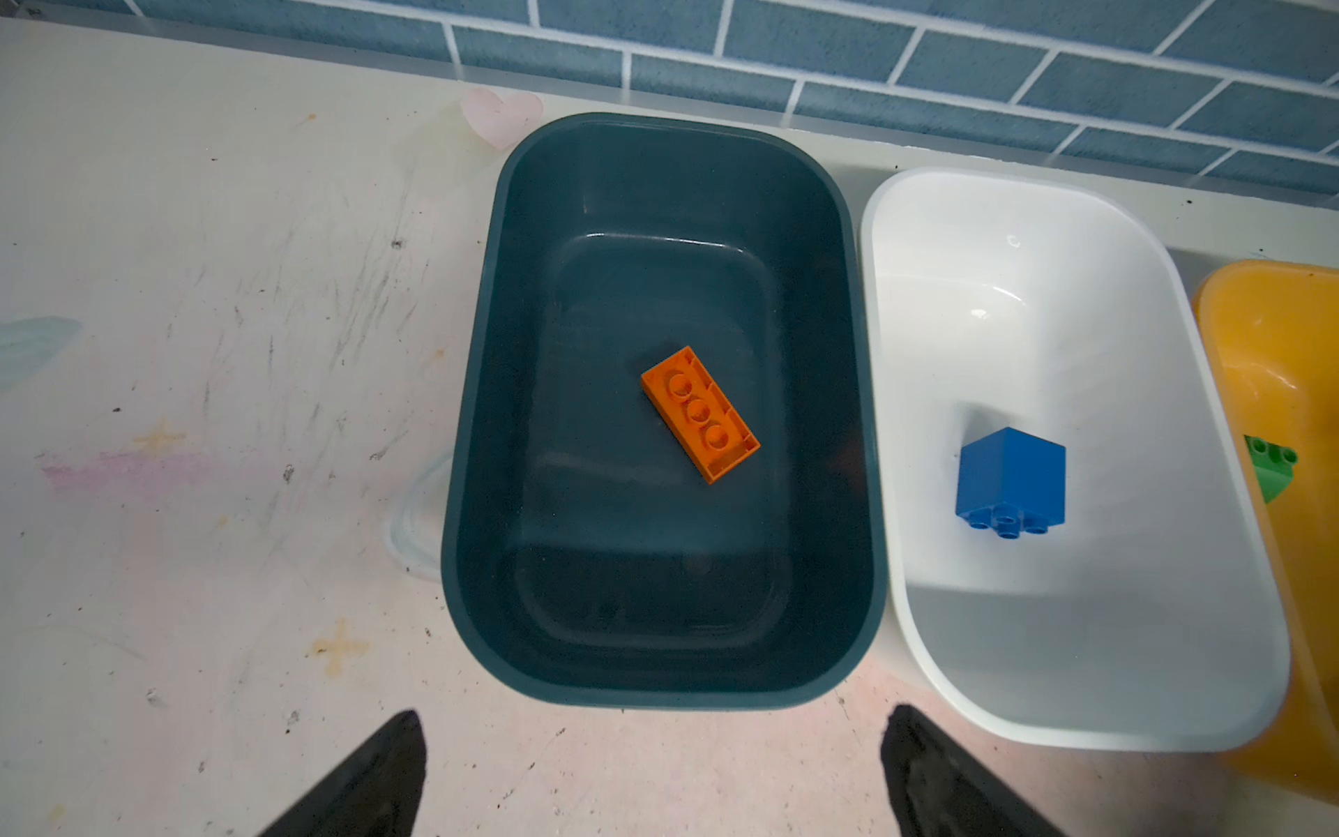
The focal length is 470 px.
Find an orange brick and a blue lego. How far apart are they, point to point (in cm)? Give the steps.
Orange brick: pixel (694, 408), depth ≈ 24.6 cm
Blue lego: pixel (1011, 466), depth ≈ 23.0 cm
Offset in the image plane ≈ 15.7 cm
Depth offset = 24.6 − 23.0 = 1.6 cm
Distance = √(offset in the image plane² + depth offset²) = √(15.7² + 1.6²) = 15.8 cm
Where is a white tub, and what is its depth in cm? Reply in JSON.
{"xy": [1104, 635], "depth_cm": 23.3}
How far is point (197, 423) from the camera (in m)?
0.232
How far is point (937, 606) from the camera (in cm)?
23.9
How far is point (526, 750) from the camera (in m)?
0.206
